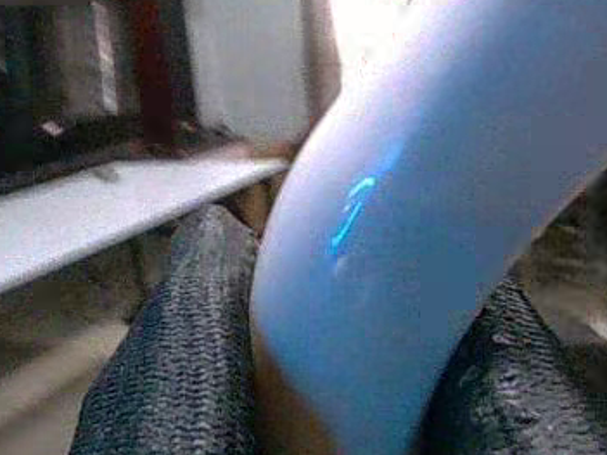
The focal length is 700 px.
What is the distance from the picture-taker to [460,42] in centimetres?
6.3

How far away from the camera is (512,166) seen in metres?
0.063

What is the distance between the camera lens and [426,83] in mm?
64

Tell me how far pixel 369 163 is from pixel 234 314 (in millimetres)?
21

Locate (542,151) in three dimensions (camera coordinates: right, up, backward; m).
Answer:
(0.021, 0.007, -0.063)

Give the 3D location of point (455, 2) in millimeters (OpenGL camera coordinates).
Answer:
(14, 21, -64)

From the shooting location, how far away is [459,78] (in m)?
0.063

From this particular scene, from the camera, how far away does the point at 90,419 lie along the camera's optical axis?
6.3 centimetres

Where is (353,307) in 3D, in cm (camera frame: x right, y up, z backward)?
(0.5, -0.7, -6.6)

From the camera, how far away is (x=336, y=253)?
6.5 cm

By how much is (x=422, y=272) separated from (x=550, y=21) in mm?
25

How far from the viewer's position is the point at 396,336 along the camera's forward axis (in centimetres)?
6.6

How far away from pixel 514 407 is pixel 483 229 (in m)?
0.015

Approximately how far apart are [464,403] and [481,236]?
1.5 centimetres

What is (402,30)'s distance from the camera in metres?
0.069

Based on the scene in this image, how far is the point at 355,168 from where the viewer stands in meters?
0.065
